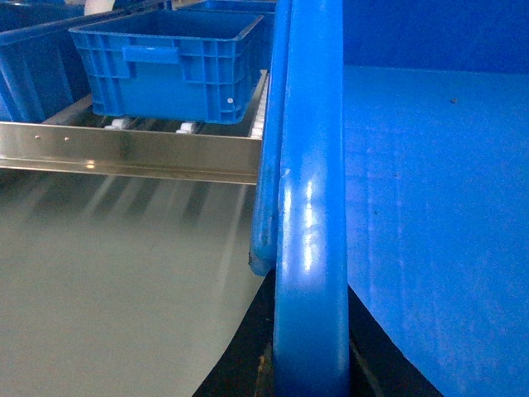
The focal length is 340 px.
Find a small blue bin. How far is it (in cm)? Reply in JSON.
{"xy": [183, 65], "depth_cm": 62.1}
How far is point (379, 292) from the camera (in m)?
0.22
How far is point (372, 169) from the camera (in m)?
0.26
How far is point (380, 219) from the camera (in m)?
0.24
